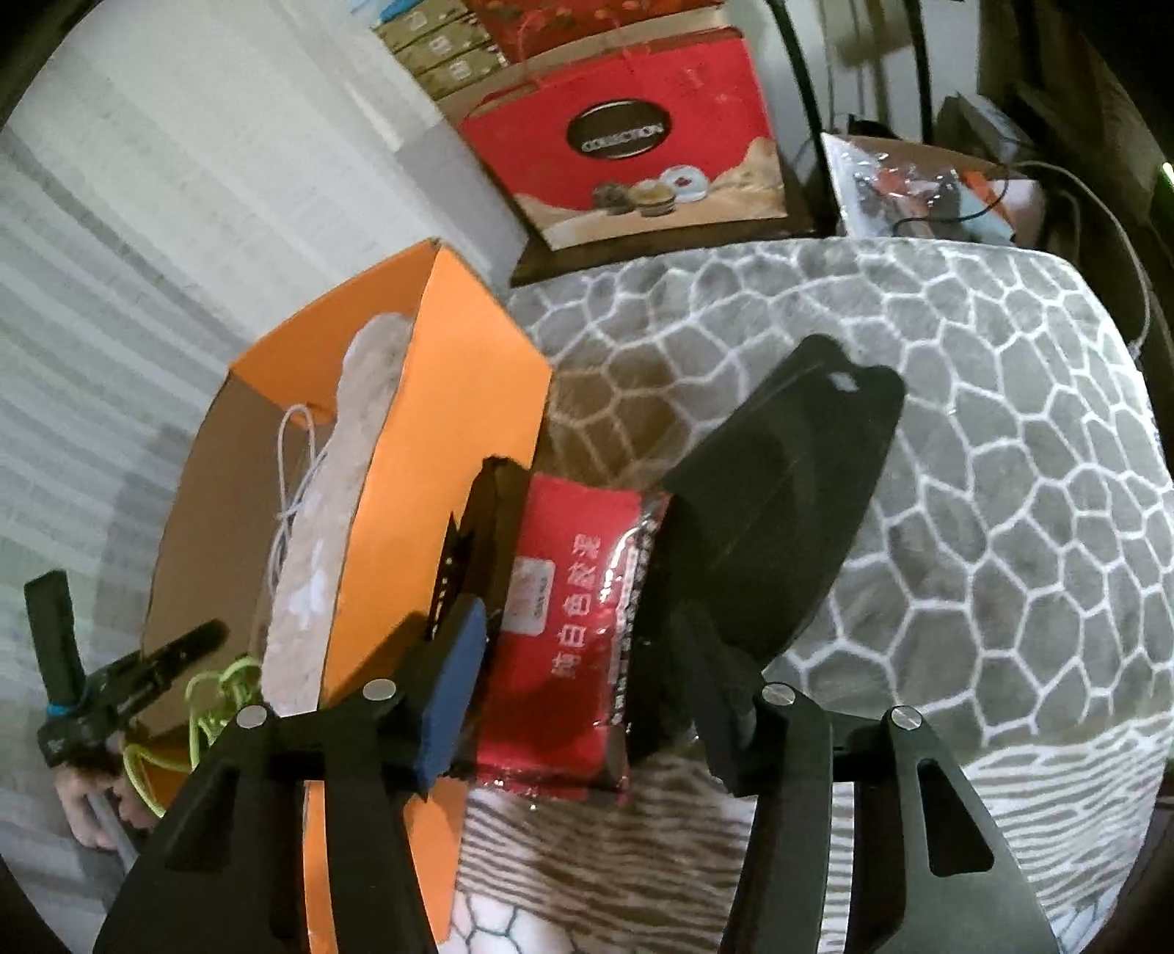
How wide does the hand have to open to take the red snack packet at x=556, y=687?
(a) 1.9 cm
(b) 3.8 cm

(b) 3.8 cm

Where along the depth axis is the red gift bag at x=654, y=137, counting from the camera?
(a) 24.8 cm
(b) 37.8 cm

(b) 37.8 cm

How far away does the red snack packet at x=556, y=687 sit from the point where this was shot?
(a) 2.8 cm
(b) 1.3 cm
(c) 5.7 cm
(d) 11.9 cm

(d) 11.9 cm

